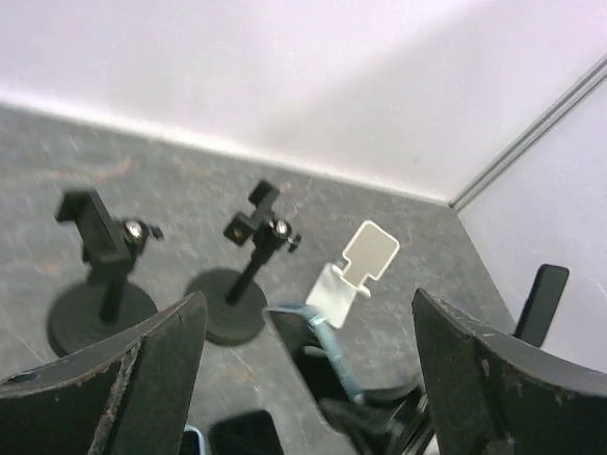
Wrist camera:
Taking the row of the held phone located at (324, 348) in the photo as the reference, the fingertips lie above it.
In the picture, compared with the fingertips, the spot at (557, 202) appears higher.
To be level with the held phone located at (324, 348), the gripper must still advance 2.6 inches.
